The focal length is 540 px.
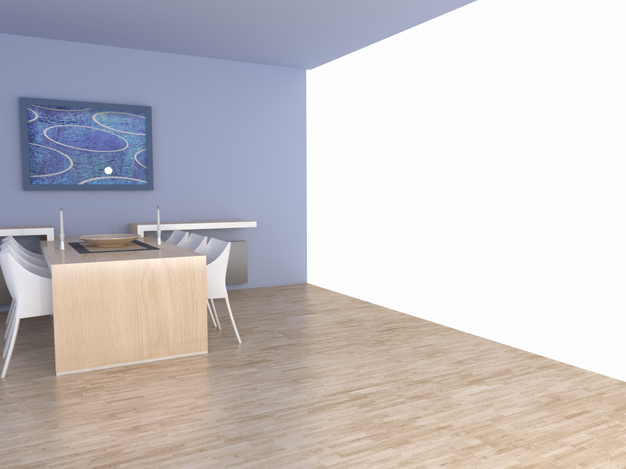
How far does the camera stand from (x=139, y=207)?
5.92 metres

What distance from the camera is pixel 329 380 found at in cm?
338

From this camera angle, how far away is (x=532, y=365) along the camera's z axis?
3650mm

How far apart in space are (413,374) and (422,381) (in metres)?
0.14

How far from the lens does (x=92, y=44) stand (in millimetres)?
5583

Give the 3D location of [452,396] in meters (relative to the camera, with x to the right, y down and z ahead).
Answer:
(0.80, 0.93, 3.10)

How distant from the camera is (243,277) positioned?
6.47 meters

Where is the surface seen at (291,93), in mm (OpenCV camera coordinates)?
(-268, -1748, 6696)

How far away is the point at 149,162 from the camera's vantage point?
5869 mm

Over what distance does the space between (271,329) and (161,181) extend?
238 cm

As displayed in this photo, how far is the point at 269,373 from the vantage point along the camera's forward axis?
3.51m

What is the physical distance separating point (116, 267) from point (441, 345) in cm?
242

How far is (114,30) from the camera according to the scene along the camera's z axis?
5128 mm

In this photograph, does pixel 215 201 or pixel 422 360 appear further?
pixel 215 201

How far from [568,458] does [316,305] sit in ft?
11.1

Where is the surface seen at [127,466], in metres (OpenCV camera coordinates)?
(-0.79, 1.00, 2.32)

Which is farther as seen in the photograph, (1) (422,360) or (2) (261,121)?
(2) (261,121)

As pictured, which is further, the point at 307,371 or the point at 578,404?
the point at 307,371

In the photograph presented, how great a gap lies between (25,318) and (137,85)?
8.64ft

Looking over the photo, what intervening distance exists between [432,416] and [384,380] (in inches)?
22.2

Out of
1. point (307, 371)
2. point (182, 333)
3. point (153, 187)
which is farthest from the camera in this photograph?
point (153, 187)

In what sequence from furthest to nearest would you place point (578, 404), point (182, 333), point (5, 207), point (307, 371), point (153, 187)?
point (153, 187), point (5, 207), point (182, 333), point (307, 371), point (578, 404)

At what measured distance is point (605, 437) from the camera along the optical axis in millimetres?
2582
